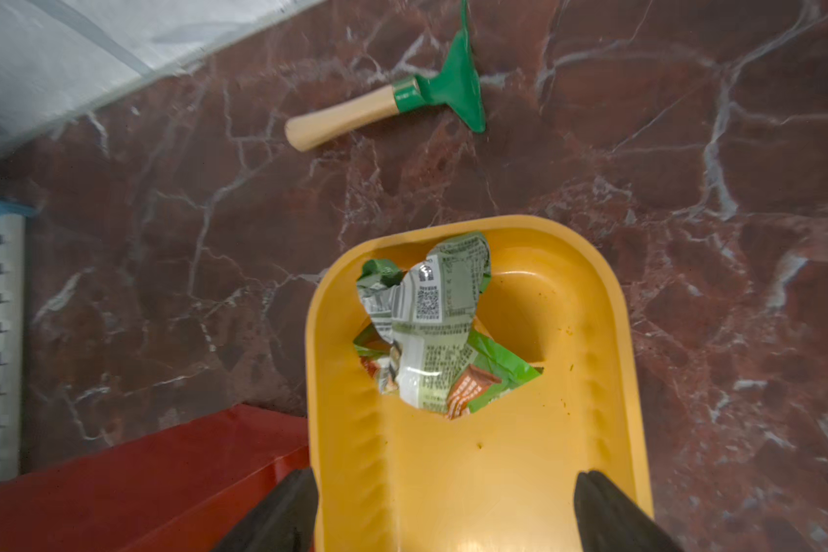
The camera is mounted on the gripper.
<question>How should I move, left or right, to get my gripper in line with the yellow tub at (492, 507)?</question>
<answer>right</answer>
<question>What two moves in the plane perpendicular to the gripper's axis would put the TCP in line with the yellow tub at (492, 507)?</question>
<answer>right: 3.0 cm, then down: 11.7 cm</answer>
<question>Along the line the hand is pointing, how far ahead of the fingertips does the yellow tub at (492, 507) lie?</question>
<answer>6.8 cm</answer>
